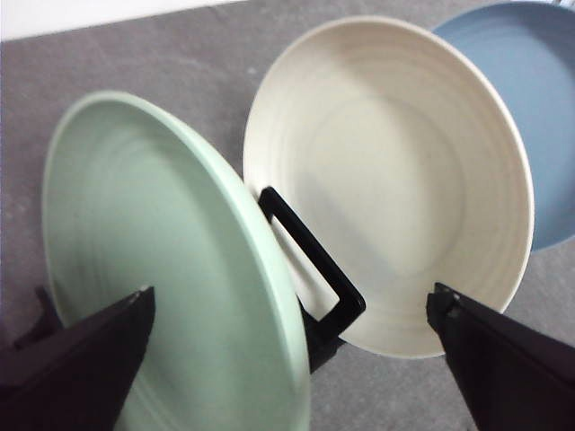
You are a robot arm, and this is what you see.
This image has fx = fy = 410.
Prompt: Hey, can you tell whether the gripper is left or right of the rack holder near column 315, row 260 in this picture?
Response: left

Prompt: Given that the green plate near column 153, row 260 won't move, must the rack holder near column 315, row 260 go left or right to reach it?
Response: left

